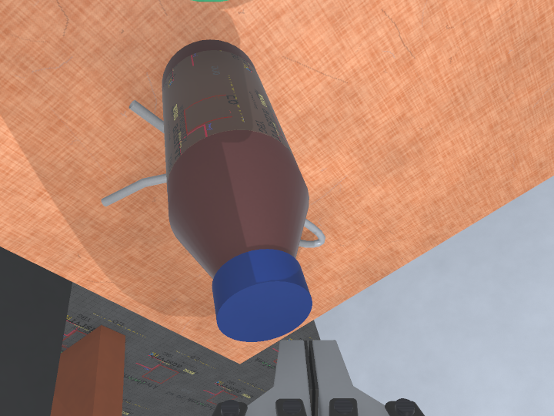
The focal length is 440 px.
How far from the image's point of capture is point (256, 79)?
0.711ft

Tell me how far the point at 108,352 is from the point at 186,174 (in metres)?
1.52

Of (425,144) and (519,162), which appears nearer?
(425,144)

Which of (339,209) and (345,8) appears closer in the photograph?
(345,8)

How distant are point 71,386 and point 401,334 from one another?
122.6 centimetres

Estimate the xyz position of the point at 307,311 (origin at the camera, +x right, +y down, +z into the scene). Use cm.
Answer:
(1.0, 3.3, 13.9)

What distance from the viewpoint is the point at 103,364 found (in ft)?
4.71

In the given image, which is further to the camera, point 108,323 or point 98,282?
point 108,323

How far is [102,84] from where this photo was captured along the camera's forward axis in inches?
9.26

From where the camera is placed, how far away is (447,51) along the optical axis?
0.27 m

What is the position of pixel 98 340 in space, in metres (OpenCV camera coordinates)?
(-0.604, 0.447, 1.485)

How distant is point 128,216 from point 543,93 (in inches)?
11.78

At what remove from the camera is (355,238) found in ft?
1.19

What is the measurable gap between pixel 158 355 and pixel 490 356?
4.710ft

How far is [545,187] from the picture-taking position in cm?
63.9

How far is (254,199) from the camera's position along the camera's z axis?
14.5cm

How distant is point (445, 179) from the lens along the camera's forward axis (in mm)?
340
